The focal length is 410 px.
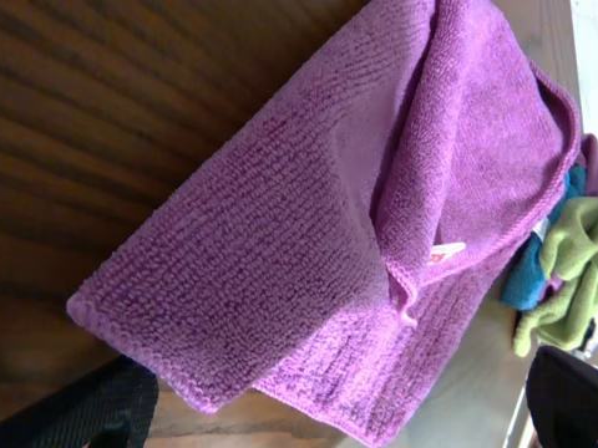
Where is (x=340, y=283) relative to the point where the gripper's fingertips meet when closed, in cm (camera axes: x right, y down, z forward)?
(0.3, -1.9, 0.9)

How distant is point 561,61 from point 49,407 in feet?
1.400

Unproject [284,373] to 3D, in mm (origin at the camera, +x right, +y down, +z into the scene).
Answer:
(-5, 55, 148)

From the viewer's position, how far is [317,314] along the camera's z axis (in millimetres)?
101

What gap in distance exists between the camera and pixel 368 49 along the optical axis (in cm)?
11.9

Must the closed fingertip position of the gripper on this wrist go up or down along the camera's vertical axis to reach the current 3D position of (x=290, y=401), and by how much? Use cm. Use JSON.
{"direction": "down", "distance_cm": 3.4}

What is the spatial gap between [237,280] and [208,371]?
2.1cm

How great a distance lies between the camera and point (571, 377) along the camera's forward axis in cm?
6.9

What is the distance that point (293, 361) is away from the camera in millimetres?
151

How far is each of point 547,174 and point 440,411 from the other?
0.221 m

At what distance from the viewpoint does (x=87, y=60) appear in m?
0.083

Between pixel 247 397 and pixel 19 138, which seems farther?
pixel 247 397

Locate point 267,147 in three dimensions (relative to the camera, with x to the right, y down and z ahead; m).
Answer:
(-0.007, -0.018, 0.095)

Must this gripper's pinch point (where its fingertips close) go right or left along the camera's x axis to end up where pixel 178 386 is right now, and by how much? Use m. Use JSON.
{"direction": "left", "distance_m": 0.033}

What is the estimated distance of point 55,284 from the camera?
89 millimetres

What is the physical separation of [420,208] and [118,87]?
0.100 m

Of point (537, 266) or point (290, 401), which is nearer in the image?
point (290, 401)

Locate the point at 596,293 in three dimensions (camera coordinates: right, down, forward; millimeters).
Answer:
(309, 72, 392)

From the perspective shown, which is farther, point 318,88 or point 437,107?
point 437,107

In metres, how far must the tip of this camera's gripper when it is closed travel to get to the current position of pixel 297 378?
0.065

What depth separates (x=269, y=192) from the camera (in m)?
0.093

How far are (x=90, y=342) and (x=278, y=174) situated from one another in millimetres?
59

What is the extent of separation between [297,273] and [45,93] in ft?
0.203

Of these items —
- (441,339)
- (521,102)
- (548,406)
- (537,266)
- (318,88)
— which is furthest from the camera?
(537,266)

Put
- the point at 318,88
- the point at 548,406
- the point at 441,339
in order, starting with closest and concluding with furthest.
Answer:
the point at 548,406
the point at 318,88
the point at 441,339

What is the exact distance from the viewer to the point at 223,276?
8.9 centimetres

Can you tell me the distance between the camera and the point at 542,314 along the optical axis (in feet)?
1.394
